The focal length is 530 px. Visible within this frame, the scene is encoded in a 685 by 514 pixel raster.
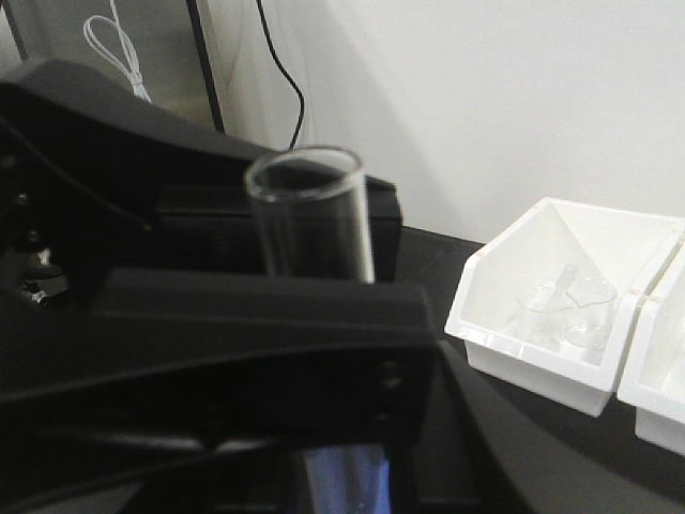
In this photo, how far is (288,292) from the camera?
0.079 meters

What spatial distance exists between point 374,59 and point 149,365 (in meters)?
0.833

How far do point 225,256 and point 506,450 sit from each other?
0.074 m

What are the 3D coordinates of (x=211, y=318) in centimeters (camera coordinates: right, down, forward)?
(-1.8, 1.1, 7.3)

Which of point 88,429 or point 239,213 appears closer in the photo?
point 88,429

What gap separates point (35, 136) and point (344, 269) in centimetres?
7.9

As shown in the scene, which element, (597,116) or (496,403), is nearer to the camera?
(496,403)

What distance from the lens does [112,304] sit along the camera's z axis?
0.072m

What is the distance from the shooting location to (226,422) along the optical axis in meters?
0.074

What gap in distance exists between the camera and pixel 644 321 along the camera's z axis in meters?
0.449

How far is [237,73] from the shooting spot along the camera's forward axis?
107.0 cm

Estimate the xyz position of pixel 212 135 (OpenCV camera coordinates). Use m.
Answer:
(-0.032, -0.026, 0.130)

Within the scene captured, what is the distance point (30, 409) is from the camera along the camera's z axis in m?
0.062

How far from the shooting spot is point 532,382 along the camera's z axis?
509mm

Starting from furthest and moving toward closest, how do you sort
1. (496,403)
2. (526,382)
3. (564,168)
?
(564,168) → (526,382) → (496,403)

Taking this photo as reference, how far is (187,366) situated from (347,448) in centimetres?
3.5

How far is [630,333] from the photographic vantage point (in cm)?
45.4

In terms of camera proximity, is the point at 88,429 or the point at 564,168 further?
the point at 564,168

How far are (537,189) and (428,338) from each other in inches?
28.00

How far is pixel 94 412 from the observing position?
0.065 metres

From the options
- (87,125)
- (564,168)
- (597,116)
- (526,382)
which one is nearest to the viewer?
(87,125)

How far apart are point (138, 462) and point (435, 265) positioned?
2.547 feet

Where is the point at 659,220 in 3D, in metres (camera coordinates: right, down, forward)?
(0.366, -0.025, 0.619)
